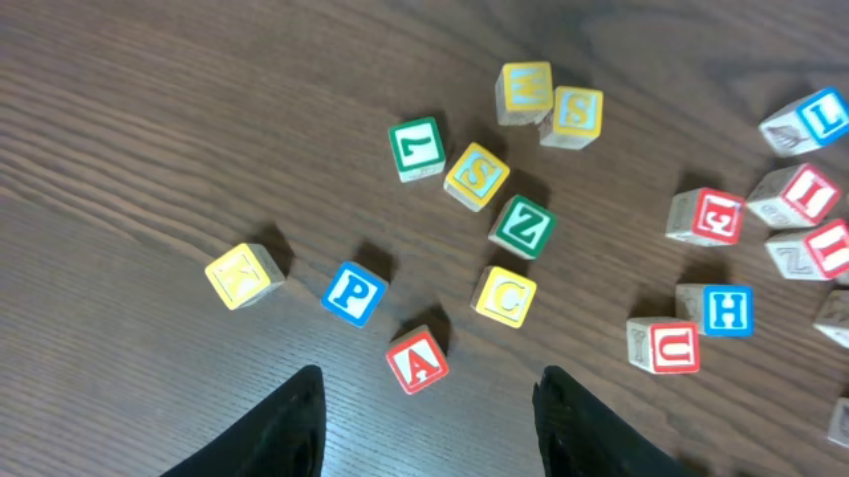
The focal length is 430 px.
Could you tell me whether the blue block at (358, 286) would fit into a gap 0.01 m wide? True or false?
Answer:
false
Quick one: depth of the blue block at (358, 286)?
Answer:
approximately 26.0 cm
